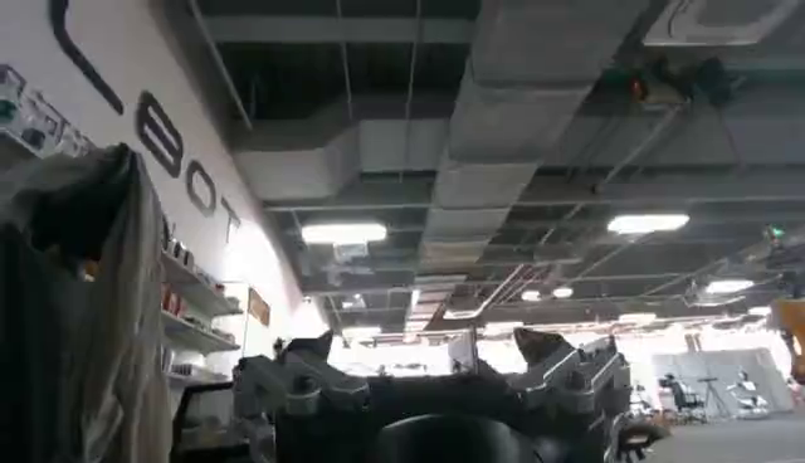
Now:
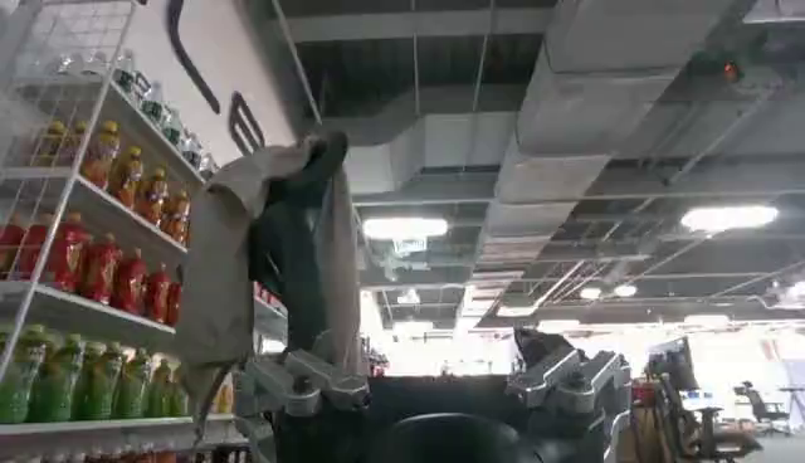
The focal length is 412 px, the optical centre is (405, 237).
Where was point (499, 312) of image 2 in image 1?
[446, 315]
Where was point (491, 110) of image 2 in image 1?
[424, 117]
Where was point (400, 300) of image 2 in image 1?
[346, 305]
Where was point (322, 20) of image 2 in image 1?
[244, 21]
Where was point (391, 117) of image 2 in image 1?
[325, 122]
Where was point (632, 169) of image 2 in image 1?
[561, 177]
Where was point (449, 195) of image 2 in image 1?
[388, 200]
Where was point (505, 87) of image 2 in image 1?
[437, 95]
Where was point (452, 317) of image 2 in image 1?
[400, 321]
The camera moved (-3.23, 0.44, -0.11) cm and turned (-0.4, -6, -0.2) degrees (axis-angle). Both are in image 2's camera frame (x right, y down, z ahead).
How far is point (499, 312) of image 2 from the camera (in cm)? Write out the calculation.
Same point in image 1: (446, 315)
Lens distortion: small
Without the rotation = (446, 315) rotated by (0.4, 6, 0.2) degrees = (490, 313)
Disparity in x = 490 - 499 = -9 px, too small to triangulate
Depth by eye ≈ 103.7 cm
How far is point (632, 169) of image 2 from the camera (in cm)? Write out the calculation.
Same point in image 1: (561, 177)
Lens distortion: small
Without the rotation = (561, 177) rotated by (0.4, 6, 0.2) degrees = (613, 172)
Disparity in x = 613 - 632 = -19 px
Pixels from centre = 613 - 405 = 208 px
Depth = (focal length * move right - pixels from centre * move ahead) / disparity = (412 * (-3.23) - 208 * (-0.11)) / (-19) = (-1330.76 - (-22.88)) / (-19) = -1307.88 / (-19) = 68.8 cm
